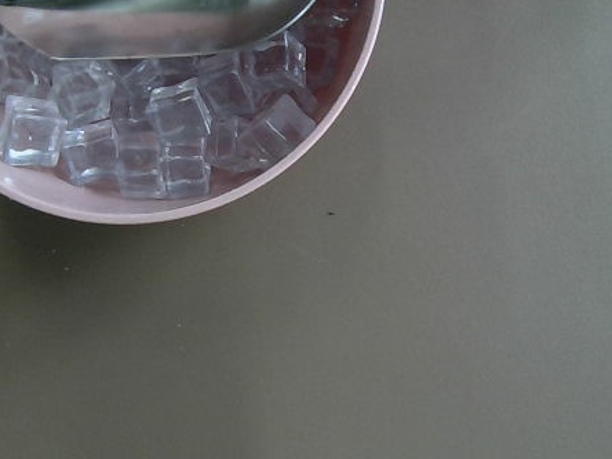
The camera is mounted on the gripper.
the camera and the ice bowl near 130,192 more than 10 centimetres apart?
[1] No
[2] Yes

2

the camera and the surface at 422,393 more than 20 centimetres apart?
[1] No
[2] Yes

2

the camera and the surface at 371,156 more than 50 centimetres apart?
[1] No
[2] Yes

1

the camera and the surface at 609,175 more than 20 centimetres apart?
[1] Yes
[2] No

1

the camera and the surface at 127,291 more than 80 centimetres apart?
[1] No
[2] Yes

1

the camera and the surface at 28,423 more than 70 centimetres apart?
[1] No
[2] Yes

1

